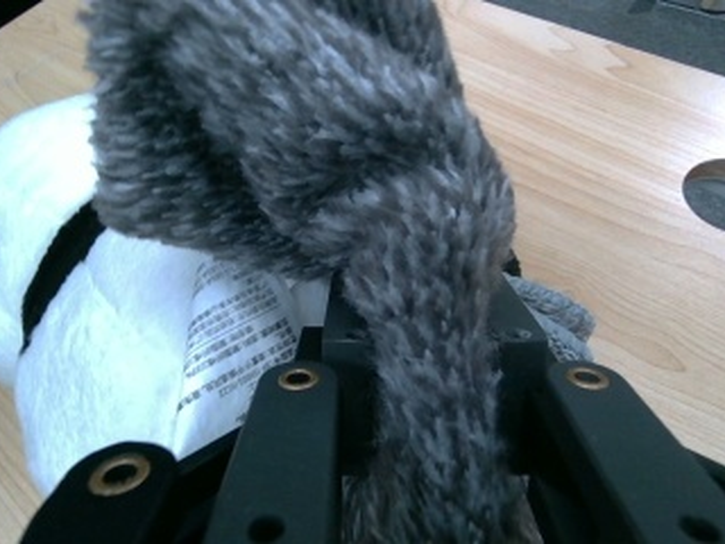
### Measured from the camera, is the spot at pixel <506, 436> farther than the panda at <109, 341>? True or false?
false

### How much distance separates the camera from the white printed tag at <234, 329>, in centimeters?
10.8

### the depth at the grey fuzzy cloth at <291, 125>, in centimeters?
7.5

